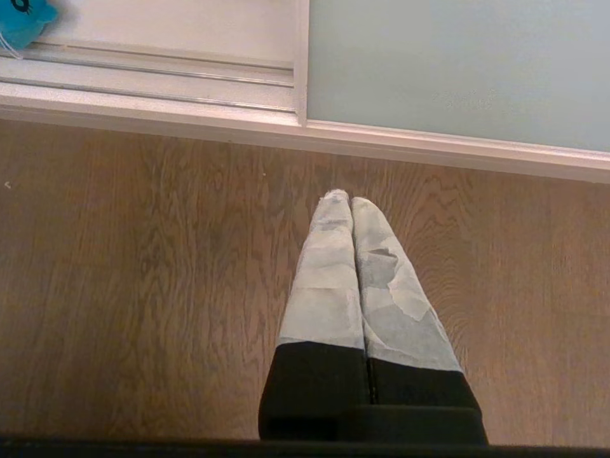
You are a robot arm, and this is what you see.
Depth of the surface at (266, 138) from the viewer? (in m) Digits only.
0.663
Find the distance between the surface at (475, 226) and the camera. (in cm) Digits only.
67.8
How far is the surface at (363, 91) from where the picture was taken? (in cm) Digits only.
50.1
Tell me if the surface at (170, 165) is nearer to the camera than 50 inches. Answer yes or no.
yes
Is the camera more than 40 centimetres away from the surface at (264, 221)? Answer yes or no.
yes
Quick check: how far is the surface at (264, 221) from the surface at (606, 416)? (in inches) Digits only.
25.2
